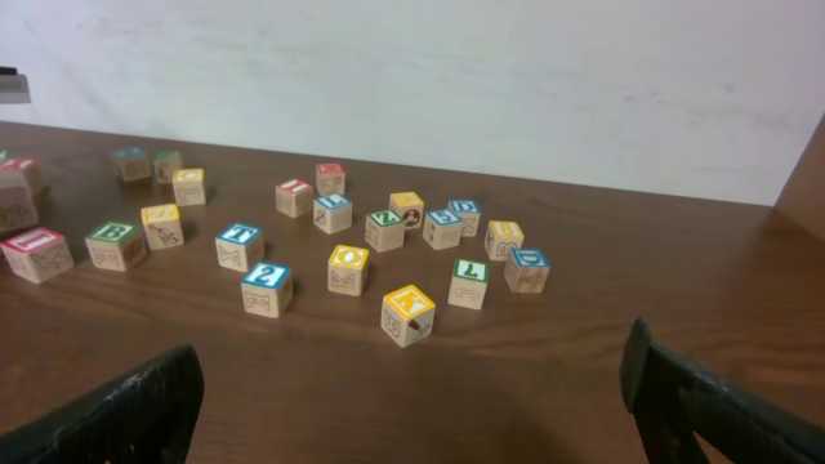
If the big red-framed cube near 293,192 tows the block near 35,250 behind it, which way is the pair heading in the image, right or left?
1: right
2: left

1: right

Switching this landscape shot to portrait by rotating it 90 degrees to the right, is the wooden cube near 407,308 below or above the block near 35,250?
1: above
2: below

2: below

